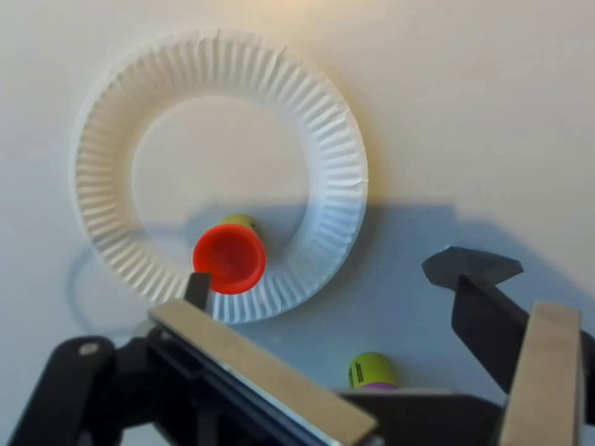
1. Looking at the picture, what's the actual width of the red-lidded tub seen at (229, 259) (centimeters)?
5.1 centimeters
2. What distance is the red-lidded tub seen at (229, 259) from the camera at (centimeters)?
31.7 centimeters
